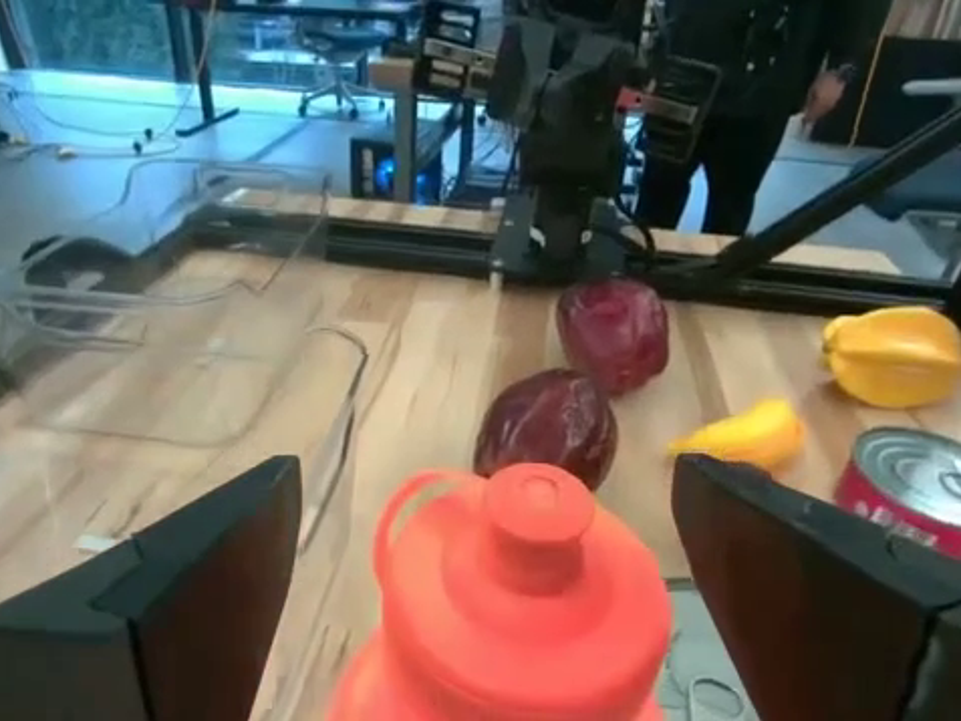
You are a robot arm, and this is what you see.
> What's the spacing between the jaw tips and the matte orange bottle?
2.5 centimeters
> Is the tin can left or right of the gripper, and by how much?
25.5 centimeters to the right
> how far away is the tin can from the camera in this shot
35.3 centimeters
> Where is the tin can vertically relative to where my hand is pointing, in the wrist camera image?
12.4 centimeters down
